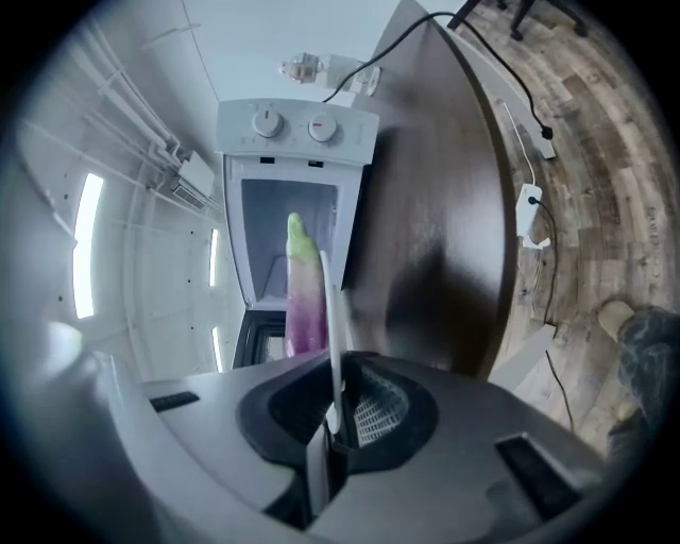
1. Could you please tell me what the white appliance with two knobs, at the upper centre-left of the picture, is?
A small toaster oven
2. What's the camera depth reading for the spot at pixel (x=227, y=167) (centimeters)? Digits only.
20.1
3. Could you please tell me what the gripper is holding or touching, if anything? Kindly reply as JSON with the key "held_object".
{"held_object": "eggplant"}
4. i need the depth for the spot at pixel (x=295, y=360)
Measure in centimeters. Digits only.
8.2
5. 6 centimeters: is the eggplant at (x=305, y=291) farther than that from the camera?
yes
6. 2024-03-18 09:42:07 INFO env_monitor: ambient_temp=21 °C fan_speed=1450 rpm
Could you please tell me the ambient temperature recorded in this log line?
21 °C
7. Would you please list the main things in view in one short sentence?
In view are a purple and green eggplant, a white oven with two knobs, a dark table, a clear bottle, cables, a power strip, ceiling lights and a wood-look floor.
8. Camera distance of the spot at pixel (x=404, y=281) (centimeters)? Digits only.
17.0
